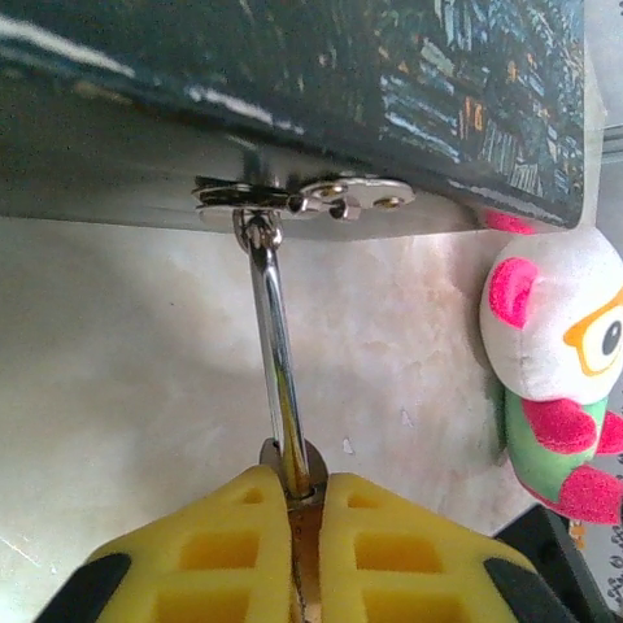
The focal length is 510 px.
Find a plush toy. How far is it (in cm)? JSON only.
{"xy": [554, 301], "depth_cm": 27.4}
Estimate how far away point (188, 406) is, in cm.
15.0
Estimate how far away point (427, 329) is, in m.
0.274
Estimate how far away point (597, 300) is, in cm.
27.6
